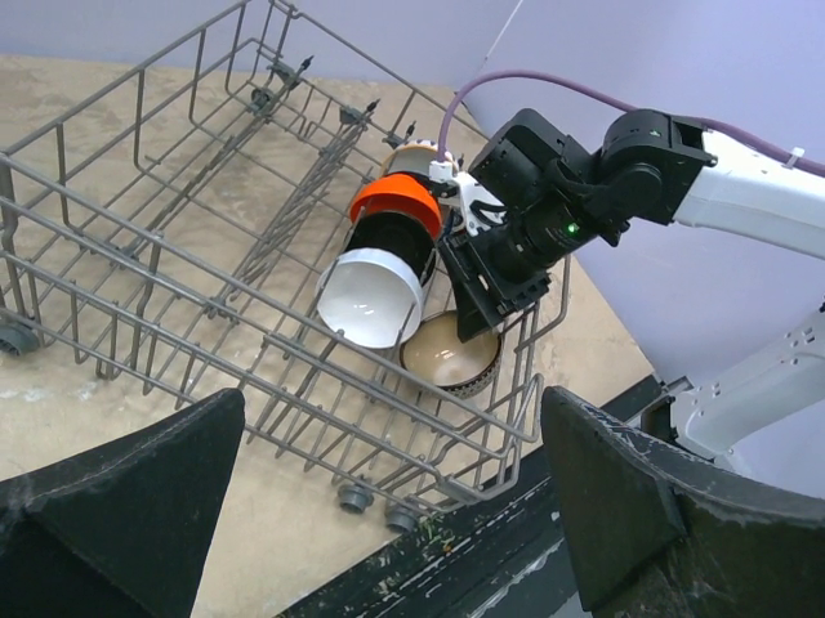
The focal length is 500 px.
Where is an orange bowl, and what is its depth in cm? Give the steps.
Location: (396, 192)
Endpoints: (359, 194), (440, 210)
Size in pixels = √((440 - 359)² + (210 - 194)²) = 83 px
Actual size ≈ 9.7 cm
Distance from the camera = focal length · actual size / size in pixels = 500 · 9.7 / 83 = 58.4 cm
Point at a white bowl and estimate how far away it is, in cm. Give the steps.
Location: (370, 292)
Endpoints: (326, 270), (417, 325)
Size in pixels = √((417 - 326)² + (325 - 270)²) = 106 px
Actual size ≈ 11.4 cm
Distance from the camera = focal length · actual size / size in pixels = 500 · 11.4 / 106 = 53.8 cm
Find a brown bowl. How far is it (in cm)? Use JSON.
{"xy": [459, 367], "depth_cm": 55.1}
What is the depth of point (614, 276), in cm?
91.6
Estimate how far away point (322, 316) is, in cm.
56.2
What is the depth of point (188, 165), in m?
0.626
